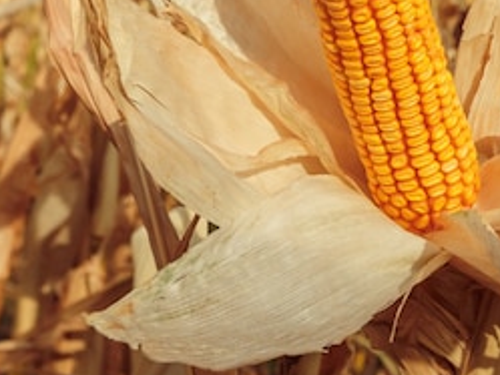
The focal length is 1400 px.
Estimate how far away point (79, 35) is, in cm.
62.1
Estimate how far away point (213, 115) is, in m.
0.608
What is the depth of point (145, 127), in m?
0.543
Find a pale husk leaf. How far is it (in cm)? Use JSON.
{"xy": [276, 281], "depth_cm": 53.7}
